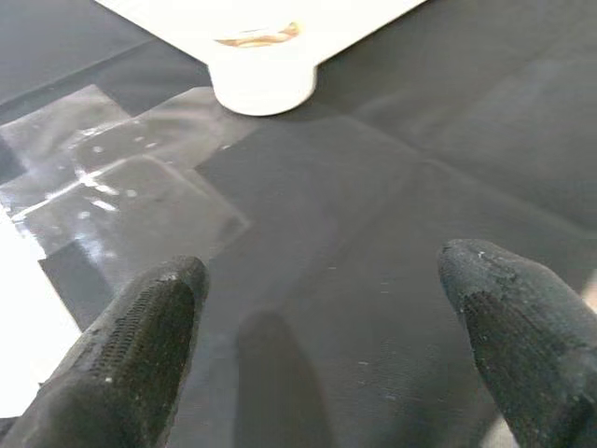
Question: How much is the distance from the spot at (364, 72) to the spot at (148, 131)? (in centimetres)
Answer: Best guess: 12 cm.

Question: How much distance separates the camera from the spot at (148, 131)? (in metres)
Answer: About 0.19 m.

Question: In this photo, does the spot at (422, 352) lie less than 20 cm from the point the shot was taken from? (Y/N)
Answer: Y.

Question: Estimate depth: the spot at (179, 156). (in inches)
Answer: Somewhere near 7 in.

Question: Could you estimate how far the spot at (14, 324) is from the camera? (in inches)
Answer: It's roughly 5 in from the lens.

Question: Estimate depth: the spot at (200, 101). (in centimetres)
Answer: Depth: 20 cm.

